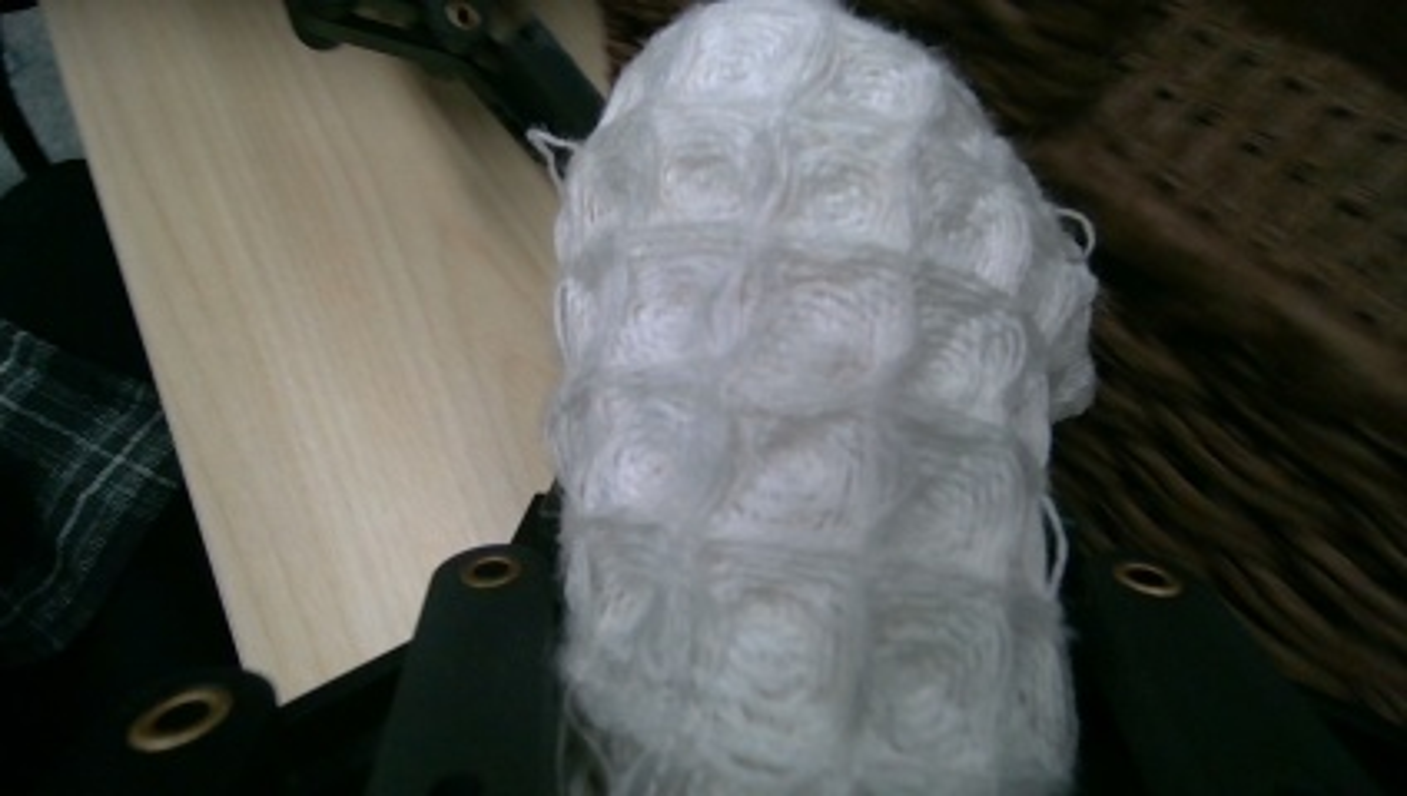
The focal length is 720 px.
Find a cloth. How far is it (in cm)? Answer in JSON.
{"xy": [814, 449], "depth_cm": 6.4}
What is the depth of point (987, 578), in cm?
6.3
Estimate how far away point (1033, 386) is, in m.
0.071
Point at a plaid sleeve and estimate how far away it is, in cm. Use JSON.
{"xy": [64, 462], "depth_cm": 20.6}
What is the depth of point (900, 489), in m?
0.063
